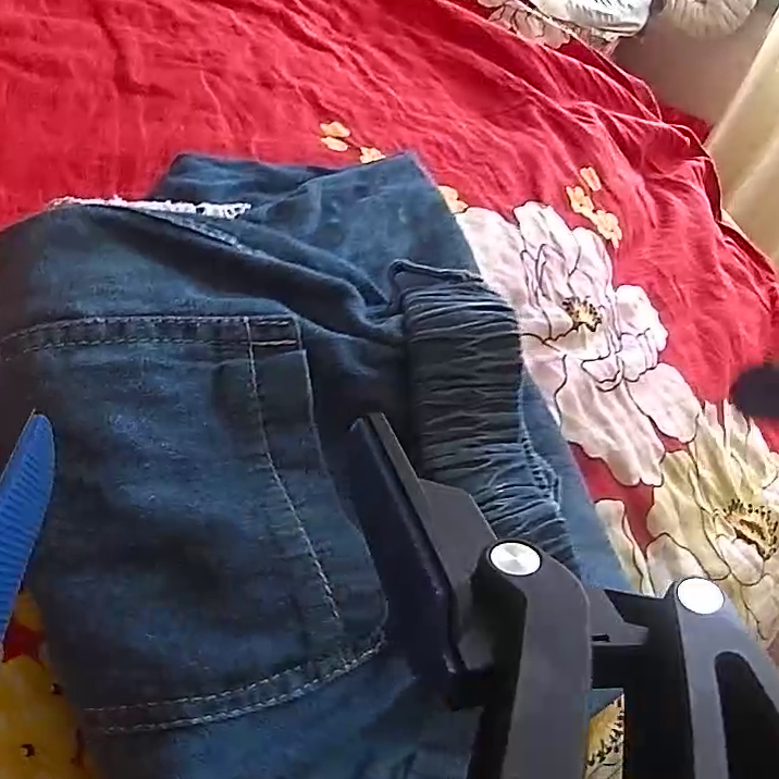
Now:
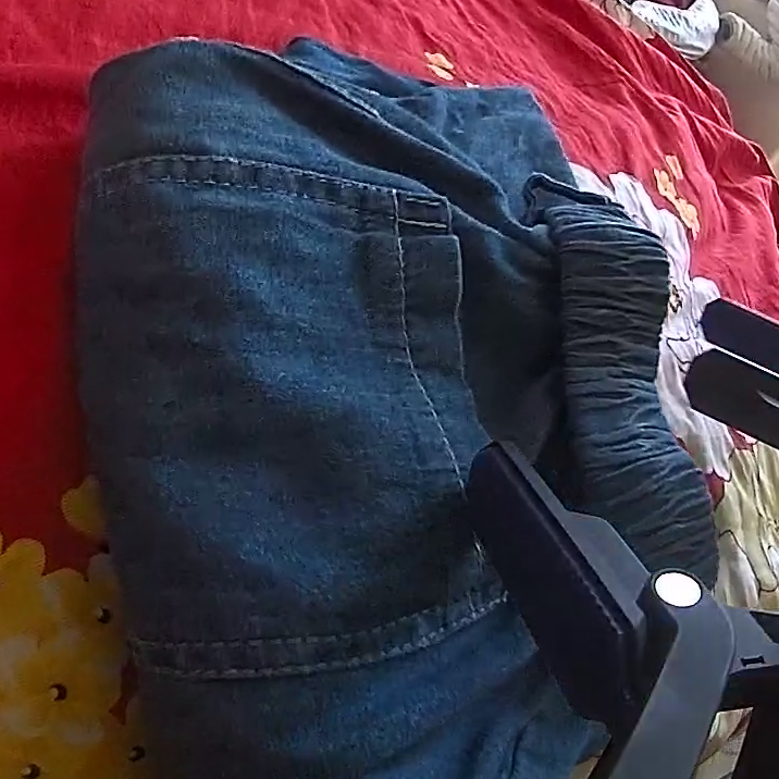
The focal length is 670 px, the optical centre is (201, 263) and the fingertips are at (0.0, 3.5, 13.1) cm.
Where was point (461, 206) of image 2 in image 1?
[313, 317]
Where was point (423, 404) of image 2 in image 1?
[282, 502]
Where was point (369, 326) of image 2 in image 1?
[231, 443]
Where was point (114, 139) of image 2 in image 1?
[6, 313]
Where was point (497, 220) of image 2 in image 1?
[349, 323]
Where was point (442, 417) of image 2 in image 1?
[301, 509]
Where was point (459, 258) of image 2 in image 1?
[307, 371]
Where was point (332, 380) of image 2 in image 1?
[198, 495]
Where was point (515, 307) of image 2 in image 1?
[370, 399]
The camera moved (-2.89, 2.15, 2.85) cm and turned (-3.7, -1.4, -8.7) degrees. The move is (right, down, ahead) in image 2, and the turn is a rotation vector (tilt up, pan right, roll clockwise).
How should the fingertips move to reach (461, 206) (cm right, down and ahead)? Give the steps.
Match in image 1: (313, 317)
Lens distortion: too large to triangulate
Depth by eye ≈ 15.3 cm
Right of the camera ≈ 6.3 cm
Down from the camera ≈ -1.4 cm
From the fingertips = (right, down, depth) − fingertips = (6.3, -1.4, 15.3) − (0.0, 3.5, 13.1) = (6.3, -4.9, 2.2) cm
Would closing now pinch that exact spot? no
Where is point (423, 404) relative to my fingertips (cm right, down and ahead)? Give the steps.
Match in image 1: (282, 502)
Lens distortion: small
With the camera's turn undone = (282, 502) rotated by (3.7, 1.4, 8.7) degrees = (264, 465)
Disparity in x = 264 − 423 = -159 px
Pixels from centre = 264 − 201 = 63 px
Depth = (focal length × move right − pixels from centre × move ahead) / disparity = (670 × (-2.89) − 63 × 2.85) / (-159) = (-1936.3 − 179.55) / (-159) = -2115.85 / (-159) = 13.3 cm
Right of the camera ≈ 4.7 cm
Down from the camera ≈ 3.0 cm
From the fingertips = (right, down, depth) − fingertips = (4.7, 3.0, 13.3) − (0.0, 3.5, 13.1) = (4.7, -0.5, 0.2) cm
Would closing now pinch that exact spot? maybe
